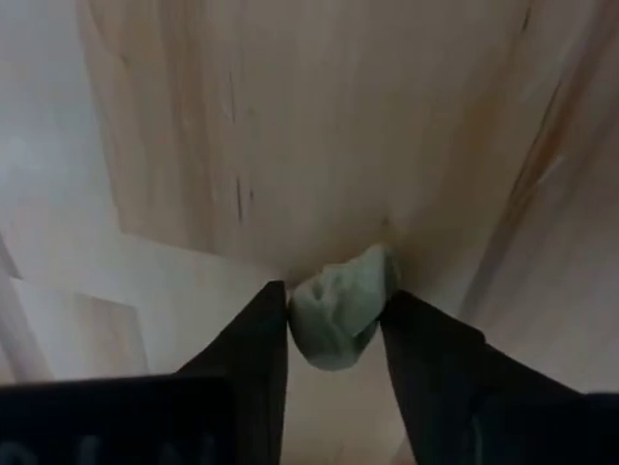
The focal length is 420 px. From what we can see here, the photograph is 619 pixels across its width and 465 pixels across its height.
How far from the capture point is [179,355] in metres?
0.135

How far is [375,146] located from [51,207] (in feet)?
0.283

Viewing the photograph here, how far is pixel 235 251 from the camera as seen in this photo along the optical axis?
0.105 meters

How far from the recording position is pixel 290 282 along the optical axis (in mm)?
106

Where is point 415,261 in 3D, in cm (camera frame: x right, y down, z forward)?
(2.4, 0.7, 9.4)

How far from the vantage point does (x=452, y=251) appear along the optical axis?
0.090 meters

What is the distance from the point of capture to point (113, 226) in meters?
0.110

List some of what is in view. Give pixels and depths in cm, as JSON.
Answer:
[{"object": "pale whitish-grey trinket", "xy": [343, 321], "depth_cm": 9.0}]

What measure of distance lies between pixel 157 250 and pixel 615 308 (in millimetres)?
109

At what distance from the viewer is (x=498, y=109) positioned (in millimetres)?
72

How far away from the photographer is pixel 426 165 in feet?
0.265

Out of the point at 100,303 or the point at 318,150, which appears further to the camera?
the point at 100,303

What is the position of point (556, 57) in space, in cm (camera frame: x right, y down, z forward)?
(3.9, -2.8, 6.6)

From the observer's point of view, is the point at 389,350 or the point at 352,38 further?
the point at 389,350

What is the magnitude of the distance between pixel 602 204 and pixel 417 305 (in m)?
0.041

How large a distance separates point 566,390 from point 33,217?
128mm

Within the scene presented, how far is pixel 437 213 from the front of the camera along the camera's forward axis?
8.6 cm

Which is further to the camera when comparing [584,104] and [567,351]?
[567,351]
